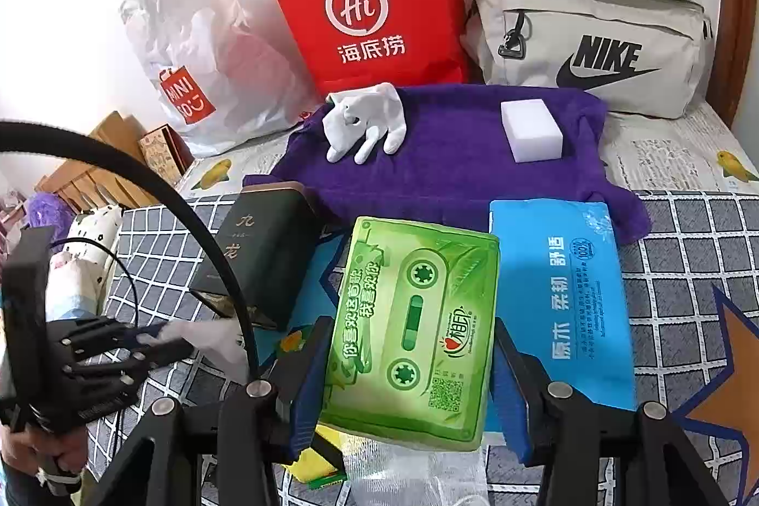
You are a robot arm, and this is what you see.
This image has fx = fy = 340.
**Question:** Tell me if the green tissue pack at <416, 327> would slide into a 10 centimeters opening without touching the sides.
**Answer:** yes

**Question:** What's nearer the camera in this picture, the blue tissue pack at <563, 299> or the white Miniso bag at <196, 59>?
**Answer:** the blue tissue pack

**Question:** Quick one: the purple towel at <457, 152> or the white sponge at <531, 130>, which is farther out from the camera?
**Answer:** the purple towel

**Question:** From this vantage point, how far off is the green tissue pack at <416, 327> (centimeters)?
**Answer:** 10.0 centimeters

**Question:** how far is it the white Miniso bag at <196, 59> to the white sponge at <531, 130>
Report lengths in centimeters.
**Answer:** 43.3 centimeters

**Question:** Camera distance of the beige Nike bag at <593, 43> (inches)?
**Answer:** 11.8 inches

